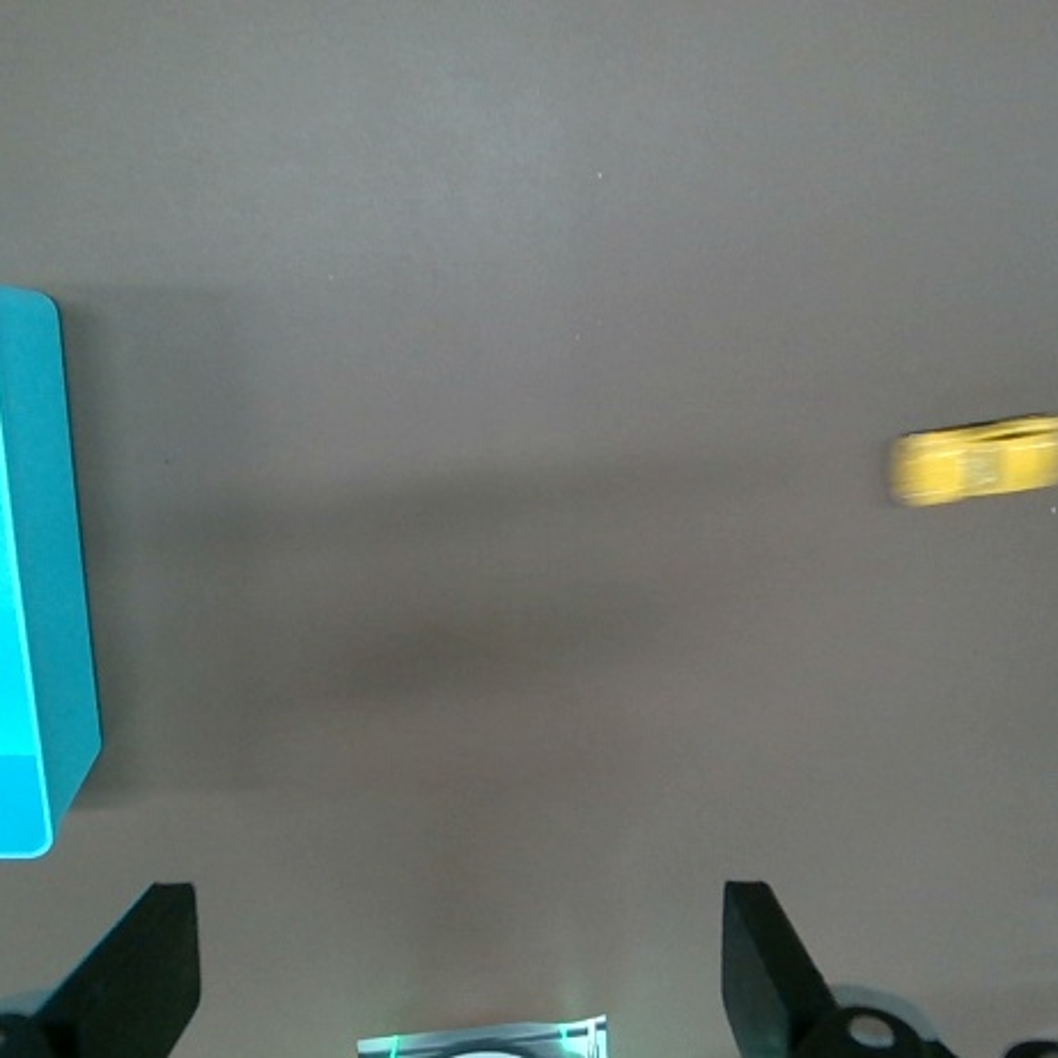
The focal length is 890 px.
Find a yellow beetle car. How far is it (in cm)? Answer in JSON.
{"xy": [1024, 453], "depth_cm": 51.3}
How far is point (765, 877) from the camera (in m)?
0.61
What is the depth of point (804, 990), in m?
0.12
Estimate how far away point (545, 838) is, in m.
0.58
